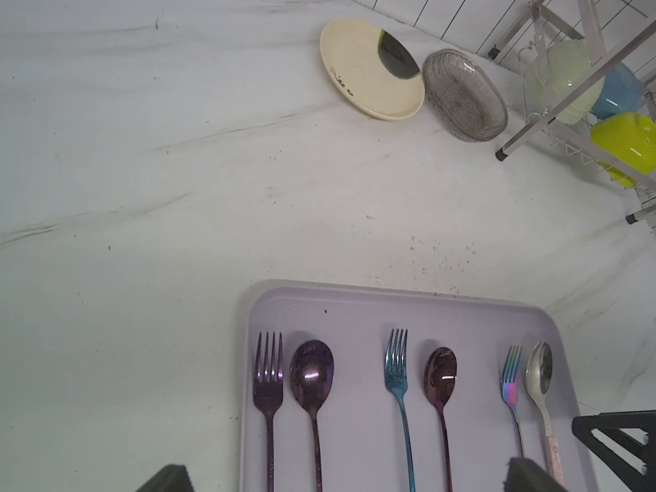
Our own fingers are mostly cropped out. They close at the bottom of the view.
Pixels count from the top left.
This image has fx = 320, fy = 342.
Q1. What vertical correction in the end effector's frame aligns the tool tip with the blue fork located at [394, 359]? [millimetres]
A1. It's 110 mm down in the gripper's frame.

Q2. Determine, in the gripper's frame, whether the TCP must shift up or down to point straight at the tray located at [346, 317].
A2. Shift down.

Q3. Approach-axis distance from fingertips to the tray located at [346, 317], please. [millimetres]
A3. Roughly 205 mm.

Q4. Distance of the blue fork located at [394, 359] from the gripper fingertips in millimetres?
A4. Estimated at 227 mm.

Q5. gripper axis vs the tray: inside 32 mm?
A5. Nope.

